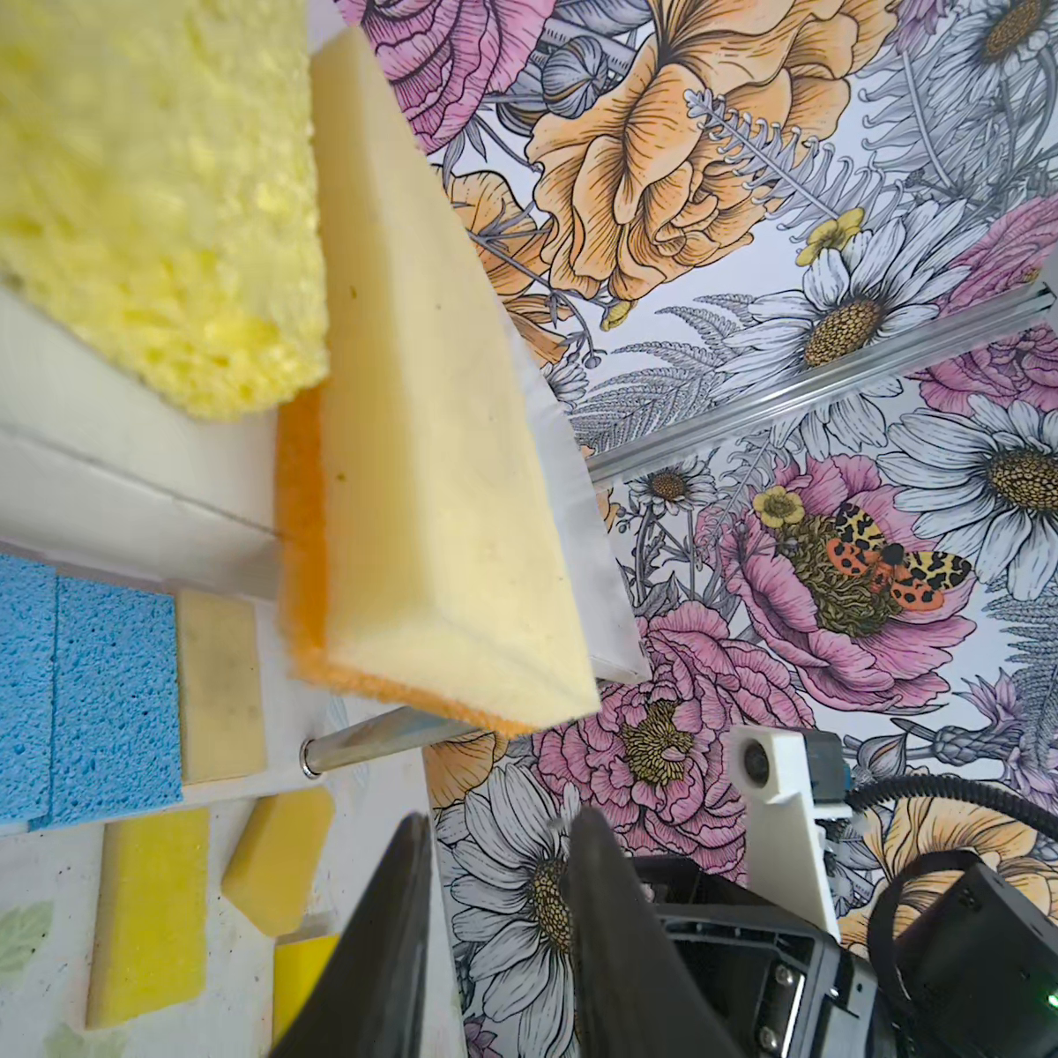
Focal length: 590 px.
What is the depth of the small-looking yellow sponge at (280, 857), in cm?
51.1
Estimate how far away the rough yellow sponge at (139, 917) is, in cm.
37.1
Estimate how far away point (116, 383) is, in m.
0.061
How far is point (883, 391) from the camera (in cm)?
82.1
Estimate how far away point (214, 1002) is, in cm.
42.3
